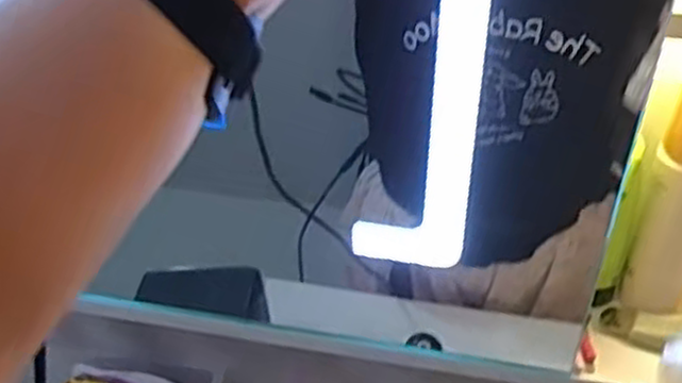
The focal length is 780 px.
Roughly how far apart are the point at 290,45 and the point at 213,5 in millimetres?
763

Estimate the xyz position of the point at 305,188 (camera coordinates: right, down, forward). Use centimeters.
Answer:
(-4.9, -0.4, 108.6)

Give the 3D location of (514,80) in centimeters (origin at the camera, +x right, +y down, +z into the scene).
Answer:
(17.8, -11.4, 80.1)

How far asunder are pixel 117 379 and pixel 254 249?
0.45 m

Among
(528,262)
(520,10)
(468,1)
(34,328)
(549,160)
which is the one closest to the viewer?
(34,328)

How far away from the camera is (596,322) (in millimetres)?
529

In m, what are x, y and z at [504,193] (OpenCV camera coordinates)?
(0.187, 0.002, 0.889)

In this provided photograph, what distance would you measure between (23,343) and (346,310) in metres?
0.83

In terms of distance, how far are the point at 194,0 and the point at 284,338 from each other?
1.097 feet

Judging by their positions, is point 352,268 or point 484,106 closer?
point 484,106

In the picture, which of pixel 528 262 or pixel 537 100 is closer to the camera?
pixel 537 100

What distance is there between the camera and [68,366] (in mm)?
760

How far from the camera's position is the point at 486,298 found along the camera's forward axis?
3.288 ft

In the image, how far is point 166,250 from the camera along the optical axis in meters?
1.09

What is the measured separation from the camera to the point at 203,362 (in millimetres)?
770

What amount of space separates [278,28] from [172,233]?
333 mm

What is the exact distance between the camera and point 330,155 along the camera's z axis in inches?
42.72

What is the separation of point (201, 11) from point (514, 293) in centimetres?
79.9

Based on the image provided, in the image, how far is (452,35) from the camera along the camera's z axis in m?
0.37

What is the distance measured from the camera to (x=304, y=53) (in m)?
1.01

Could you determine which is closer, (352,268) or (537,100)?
(537,100)

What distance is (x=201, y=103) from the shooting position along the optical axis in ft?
0.84

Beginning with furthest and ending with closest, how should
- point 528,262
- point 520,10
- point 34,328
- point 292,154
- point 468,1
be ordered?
point 292,154 > point 528,262 > point 520,10 > point 468,1 > point 34,328
